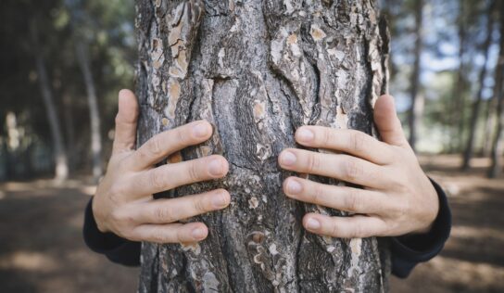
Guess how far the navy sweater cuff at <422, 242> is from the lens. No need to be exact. Estimated at 363 millimetres.
